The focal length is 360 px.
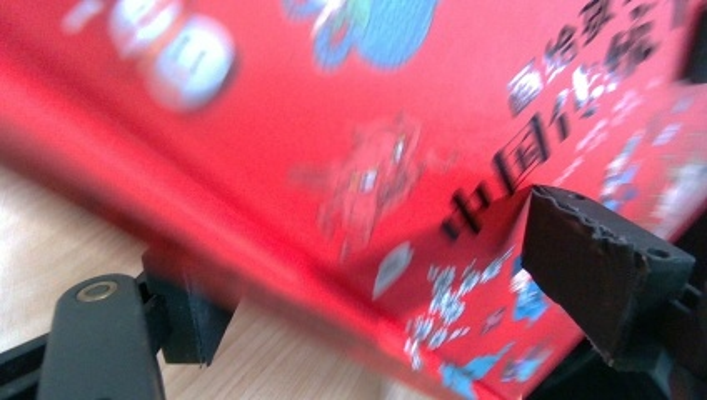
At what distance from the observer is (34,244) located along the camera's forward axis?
0.137 meters

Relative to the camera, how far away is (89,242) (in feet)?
0.488

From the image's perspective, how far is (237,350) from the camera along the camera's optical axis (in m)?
0.165

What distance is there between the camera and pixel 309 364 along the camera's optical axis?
0.187 meters

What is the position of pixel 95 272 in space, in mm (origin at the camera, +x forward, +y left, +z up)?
(146, 105, -29)

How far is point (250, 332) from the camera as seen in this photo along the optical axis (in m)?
0.174

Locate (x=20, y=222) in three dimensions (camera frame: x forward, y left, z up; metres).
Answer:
(0.137, 0.127, -0.009)

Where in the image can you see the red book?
[350,150]

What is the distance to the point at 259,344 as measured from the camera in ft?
0.570

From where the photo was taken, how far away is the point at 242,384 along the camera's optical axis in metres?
0.162

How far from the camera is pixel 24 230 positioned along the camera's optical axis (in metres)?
0.137

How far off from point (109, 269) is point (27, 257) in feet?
0.086
